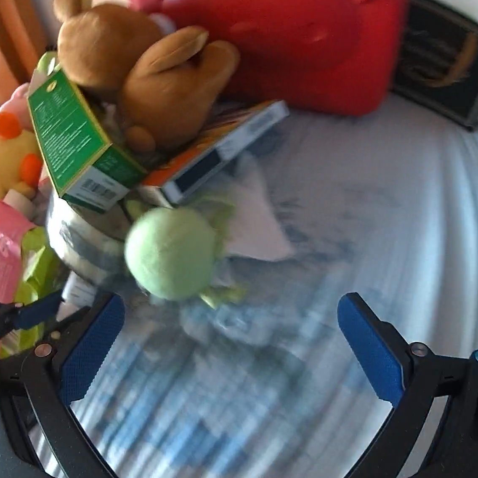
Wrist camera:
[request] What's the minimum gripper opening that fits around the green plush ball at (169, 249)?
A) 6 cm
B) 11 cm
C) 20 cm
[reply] A
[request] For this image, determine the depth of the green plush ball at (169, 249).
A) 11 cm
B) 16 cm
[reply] B
